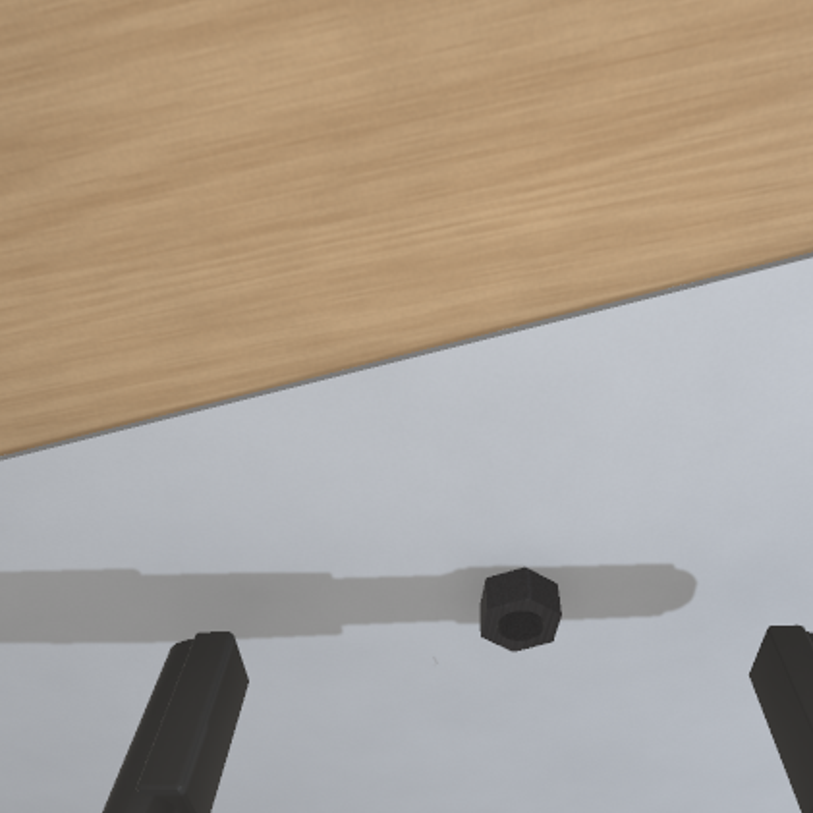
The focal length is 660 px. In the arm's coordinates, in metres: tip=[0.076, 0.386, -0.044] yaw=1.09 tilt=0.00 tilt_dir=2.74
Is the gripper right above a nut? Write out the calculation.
Nut: at (520, 595)
Spot straight below the gripper: (498, 590)
Error right in the picture ≈ 0.004 m
Error up in the picture ≈ 0.008 m
Picture right, in the arm's axes = (cos(yaw), sin(yaw)) = (cos(1.09), sin(1.09)) = (0.462, 0.887)
Picture up, in the arm's axes = (-sin(yaw), cos(yaw)) = (-0.887, 0.462)
Move = error right × picture right + error up × picture up = 0.004 × (0.462, 0.887) + 0.008 × (-0.887, 0.462) = (-0.005, 0.007) m
New position = tip + move = (0.076, 0.386) + (-0.005, 0.007) = (0.071, 0.393) m
Distance to move = √((-0.005)² + 0.007²) = 0.009 m
Lined up (within 0.02 m)? 0.009 < 0.02, so yes
